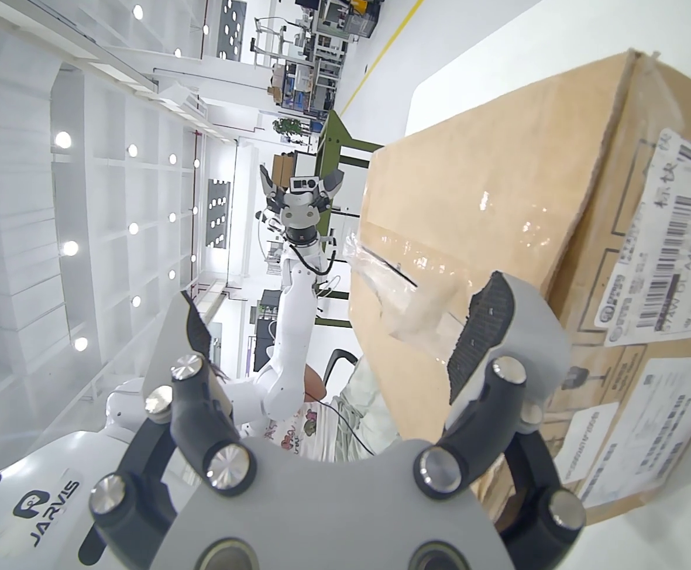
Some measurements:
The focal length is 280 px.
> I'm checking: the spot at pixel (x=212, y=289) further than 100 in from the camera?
yes
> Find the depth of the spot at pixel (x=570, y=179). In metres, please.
0.095 m
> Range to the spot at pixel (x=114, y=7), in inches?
129.9 in
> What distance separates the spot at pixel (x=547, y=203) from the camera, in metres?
0.104 m
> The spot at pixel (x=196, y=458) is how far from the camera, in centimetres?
6.0 cm
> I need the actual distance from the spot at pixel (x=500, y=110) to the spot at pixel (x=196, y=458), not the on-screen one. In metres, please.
0.183 m
